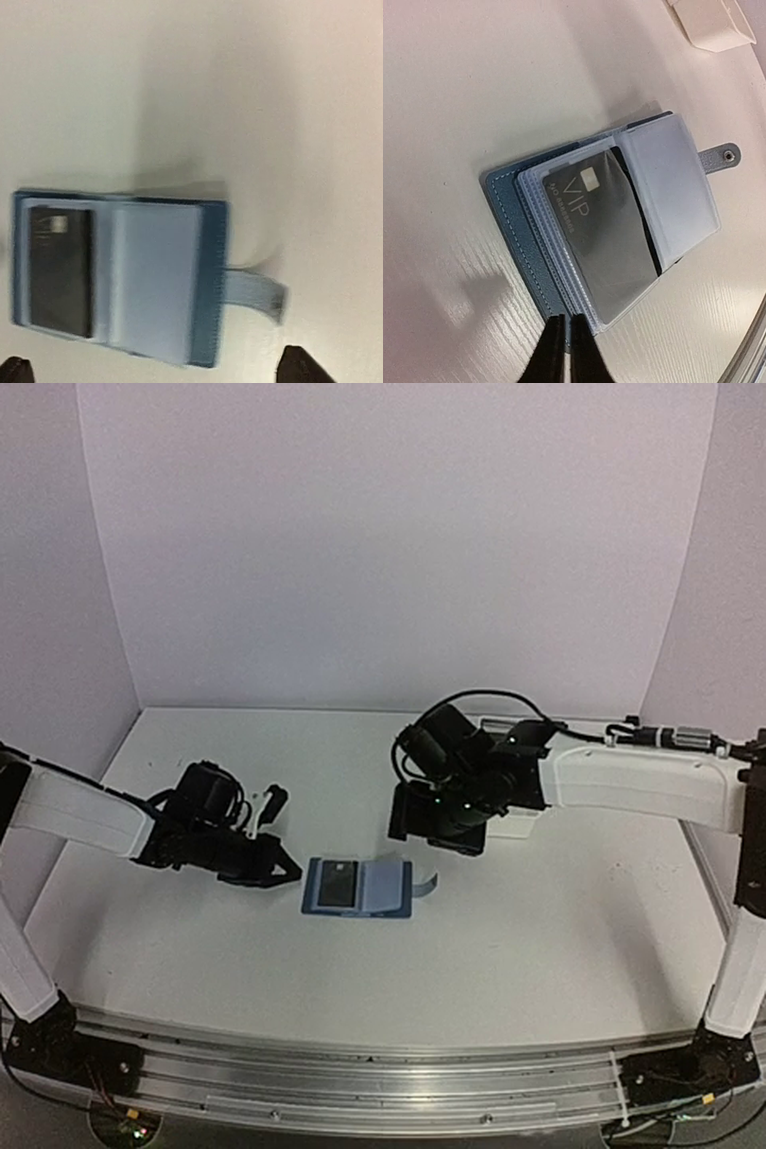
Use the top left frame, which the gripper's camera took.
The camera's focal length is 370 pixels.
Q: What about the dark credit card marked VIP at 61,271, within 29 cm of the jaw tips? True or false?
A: True.
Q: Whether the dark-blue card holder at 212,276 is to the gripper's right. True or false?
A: True.
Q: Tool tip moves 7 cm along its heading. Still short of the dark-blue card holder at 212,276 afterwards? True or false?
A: True.
